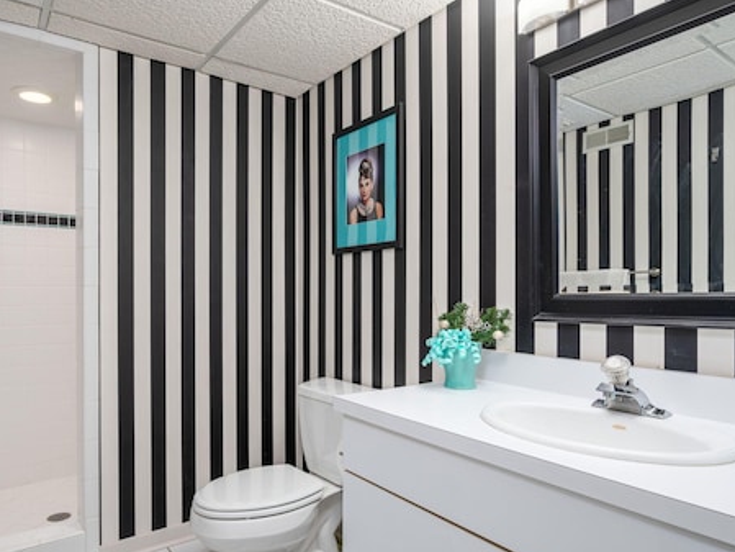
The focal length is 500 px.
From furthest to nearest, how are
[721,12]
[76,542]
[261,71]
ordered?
[261,71] > [76,542] > [721,12]

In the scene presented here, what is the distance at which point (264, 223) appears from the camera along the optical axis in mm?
2509

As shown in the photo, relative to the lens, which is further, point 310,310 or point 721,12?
point 310,310

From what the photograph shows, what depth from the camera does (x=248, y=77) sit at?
7.74 ft

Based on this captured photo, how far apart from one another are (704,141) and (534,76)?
1.67 ft

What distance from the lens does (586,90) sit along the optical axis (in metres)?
1.46

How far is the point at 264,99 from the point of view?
2529mm

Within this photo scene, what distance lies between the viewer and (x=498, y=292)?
1.64 meters

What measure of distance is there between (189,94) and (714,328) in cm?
217

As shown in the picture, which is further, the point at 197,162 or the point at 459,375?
the point at 197,162

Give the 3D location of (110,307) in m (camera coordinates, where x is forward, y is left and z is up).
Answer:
(2.02, 1.10, -0.13)

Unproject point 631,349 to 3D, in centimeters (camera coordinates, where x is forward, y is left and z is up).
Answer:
(134, -67, -19)

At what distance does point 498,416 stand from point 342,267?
122 centimetres

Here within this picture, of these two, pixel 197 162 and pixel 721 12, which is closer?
pixel 721 12

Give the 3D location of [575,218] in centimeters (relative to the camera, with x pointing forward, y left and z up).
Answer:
(147, -58, 16)

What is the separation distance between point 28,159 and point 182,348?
61.5 inches

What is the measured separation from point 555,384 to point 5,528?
2.43m

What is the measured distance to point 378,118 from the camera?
6.86 feet

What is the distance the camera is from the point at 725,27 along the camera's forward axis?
120cm

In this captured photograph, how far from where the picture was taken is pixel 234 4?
1.76 meters

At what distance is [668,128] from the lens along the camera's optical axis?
130 cm

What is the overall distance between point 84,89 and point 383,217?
4.43 ft

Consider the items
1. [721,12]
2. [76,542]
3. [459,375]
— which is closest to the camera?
[721,12]
